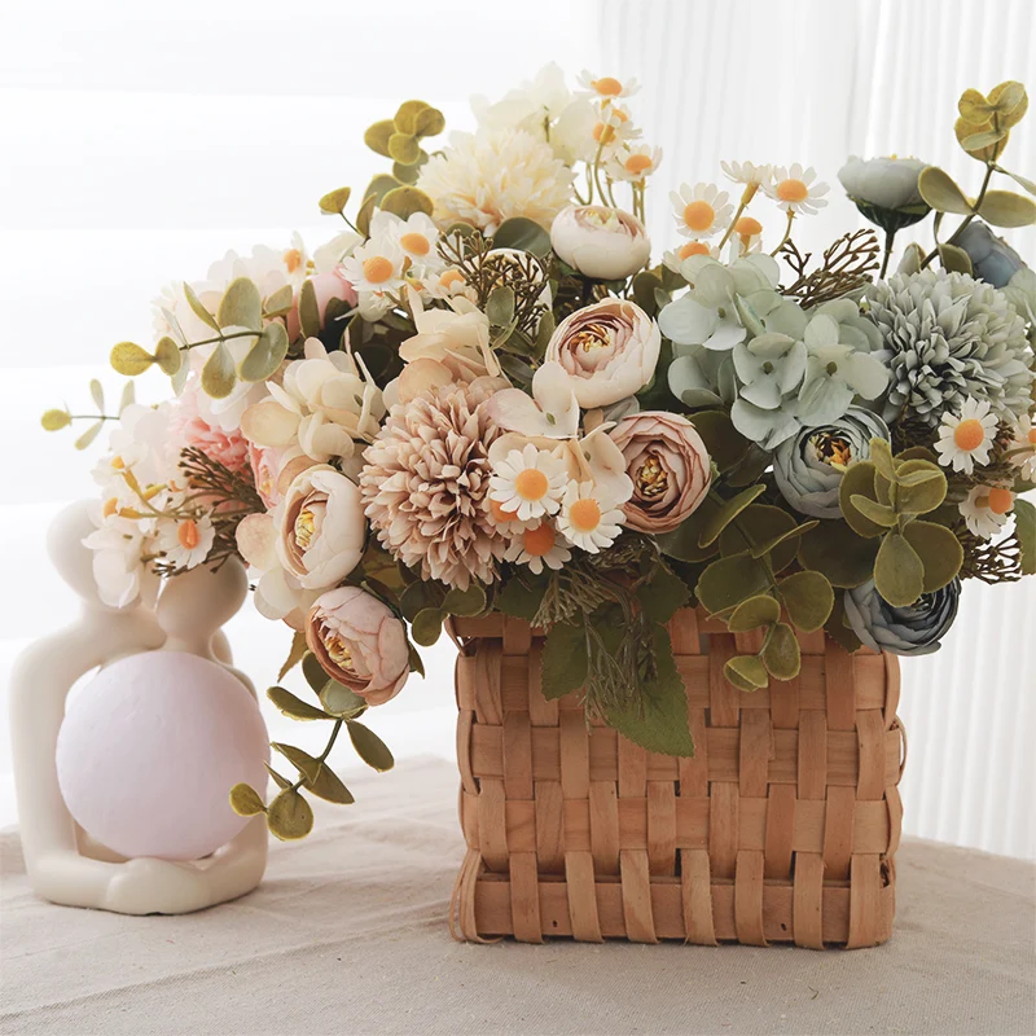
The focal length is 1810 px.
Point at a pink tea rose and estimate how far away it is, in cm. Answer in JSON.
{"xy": [359, 642], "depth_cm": 56.5}
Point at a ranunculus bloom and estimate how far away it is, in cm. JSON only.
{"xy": [321, 527], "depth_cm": 55.8}
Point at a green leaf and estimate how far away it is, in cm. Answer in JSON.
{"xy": [658, 707], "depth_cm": 58.8}
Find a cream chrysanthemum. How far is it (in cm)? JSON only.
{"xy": [435, 486], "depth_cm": 54.7}
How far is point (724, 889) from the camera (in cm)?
62.5
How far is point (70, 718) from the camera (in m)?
0.670
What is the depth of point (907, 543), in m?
0.528
